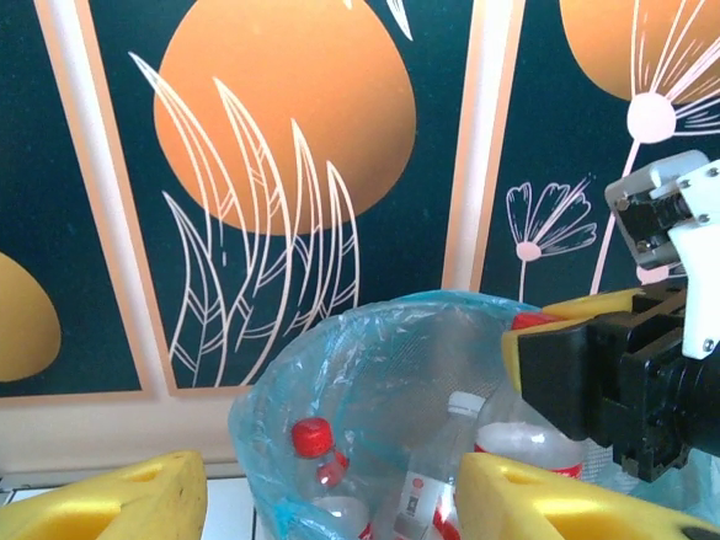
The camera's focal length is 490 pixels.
| lateral gap from the jaws to the bottle seen at <428, 528> | 7.3 centimetres to the right |
| the white cap lateral offset from jaws | 12.4 centimetres to the right |
| forward gap from the gripper tips along the approach axis to the bottle seen at <428, 528> | 17.1 centimetres |
| axial distance tip to the white cap | 28.3 centimetres |
| vertical TCP jog to the bottle seen at <428, 528> in wrist frame | 23.2 centimetres down |
